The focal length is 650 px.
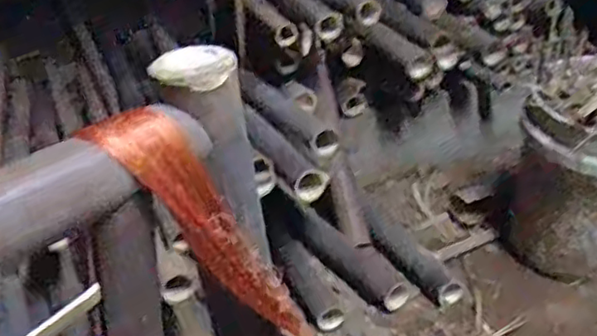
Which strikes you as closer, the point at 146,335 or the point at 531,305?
the point at 146,335

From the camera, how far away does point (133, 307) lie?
1.677ft

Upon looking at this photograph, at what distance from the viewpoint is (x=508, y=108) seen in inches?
68.30

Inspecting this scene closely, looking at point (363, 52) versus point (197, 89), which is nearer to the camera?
point (197, 89)

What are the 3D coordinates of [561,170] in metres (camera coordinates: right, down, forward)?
(0.515, 0.006, 1.295)

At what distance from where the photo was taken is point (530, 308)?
1384 millimetres

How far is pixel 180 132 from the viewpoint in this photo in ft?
1.606

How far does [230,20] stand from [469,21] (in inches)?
24.33

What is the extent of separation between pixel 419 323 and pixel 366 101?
63.8 cm

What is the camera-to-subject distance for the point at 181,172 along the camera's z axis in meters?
0.487

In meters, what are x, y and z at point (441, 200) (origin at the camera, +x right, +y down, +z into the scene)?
(0.332, 0.076, 1.529)

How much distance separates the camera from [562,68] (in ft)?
4.274

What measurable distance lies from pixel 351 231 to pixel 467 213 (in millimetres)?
272

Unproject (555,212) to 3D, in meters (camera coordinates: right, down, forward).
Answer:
(0.540, 0.095, 1.384)

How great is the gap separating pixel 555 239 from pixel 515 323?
0.274 metres

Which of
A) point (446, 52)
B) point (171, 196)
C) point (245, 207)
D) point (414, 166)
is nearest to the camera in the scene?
point (171, 196)

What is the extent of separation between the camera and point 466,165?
5.564 feet

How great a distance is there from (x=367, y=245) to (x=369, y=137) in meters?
0.380

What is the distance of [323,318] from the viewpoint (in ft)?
4.187

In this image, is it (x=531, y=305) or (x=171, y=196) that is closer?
(x=171, y=196)

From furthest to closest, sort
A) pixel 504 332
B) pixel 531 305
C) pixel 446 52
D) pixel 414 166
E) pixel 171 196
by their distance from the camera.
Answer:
pixel 414 166 → pixel 446 52 → pixel 531 305 → pixel 504 332 → pixel 171 196

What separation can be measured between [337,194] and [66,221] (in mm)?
1068

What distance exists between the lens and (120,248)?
1.608ft
